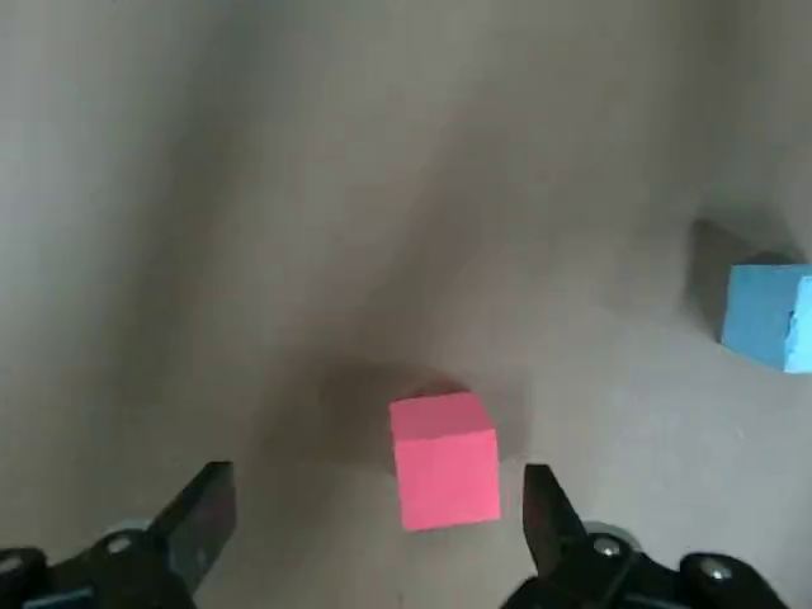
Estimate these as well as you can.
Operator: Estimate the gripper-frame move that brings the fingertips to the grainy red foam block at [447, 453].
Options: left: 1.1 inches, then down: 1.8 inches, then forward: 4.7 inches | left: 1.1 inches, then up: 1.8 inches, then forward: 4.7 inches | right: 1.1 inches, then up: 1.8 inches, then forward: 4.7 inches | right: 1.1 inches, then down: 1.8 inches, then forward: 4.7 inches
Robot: right: 1.1 inches, then down: 1.8 inches, then forward: 4.7 inches
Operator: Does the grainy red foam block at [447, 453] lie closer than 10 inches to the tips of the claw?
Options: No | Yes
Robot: Yes
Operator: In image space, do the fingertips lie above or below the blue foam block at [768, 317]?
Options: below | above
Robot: below
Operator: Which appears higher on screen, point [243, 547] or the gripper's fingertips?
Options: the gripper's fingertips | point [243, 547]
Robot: the gripper's fingertips
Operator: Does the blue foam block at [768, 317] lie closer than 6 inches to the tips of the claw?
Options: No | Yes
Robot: No
